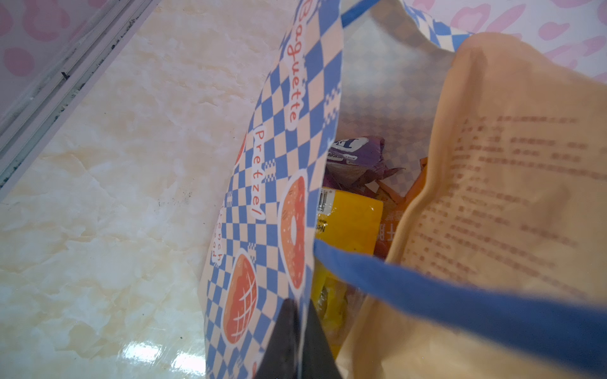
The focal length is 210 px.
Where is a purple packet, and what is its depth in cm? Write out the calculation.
Pixel: (357, 166)
Edge pixels: (358, 137), (367, 182)
Size in the image = sqrt((367 - 358)^2 + (182 - 137)^2) = 46 px
Actual size ≈ 5.5 cm
Distance from the camera = focal length * actual size / size in the image = 210 * 5.5 / 46 = 25.1 cm
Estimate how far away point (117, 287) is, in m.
0.25
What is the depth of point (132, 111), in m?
0.30
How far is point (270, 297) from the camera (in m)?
0.11
